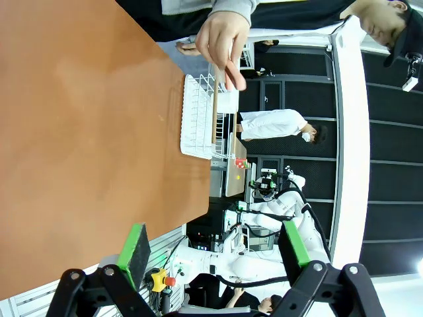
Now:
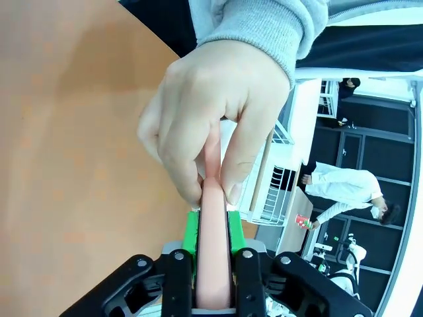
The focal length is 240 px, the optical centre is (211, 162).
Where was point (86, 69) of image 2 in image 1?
[98, 48]
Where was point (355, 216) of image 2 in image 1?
[287, 154]
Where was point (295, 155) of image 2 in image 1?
[232, 101]
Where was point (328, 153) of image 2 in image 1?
[251, 103]
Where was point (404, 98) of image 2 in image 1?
[319, 43]
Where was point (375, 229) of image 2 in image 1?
[308, 163]
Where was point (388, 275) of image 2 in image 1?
[332, 203]
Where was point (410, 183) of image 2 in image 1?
[335, 118]
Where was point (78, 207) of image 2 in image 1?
[105, 154]
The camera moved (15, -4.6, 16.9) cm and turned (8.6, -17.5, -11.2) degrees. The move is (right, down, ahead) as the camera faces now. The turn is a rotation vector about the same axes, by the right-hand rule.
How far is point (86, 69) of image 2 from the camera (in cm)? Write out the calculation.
Match in image 1: (98, 48)
Lens distortion: too large to triangulate
Depth ≈ 32.7 cm
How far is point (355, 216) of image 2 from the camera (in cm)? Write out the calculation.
Match in image 1: (287, 154)
Lens distortion: too large to triangulate
Depth ≈ 392.7 cm
